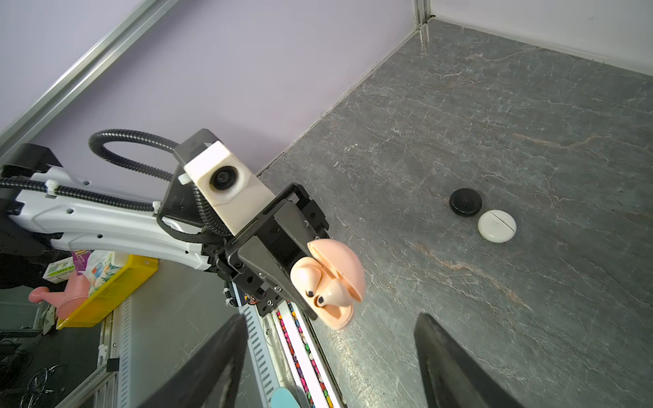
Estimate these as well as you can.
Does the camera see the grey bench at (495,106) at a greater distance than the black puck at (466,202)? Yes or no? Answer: yes
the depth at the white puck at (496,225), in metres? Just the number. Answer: 0.363
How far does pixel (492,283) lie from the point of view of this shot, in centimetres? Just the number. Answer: 34.8
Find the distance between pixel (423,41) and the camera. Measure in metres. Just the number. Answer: 0.636
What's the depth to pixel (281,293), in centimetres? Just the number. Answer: 19.2
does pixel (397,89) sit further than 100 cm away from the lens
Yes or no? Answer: no
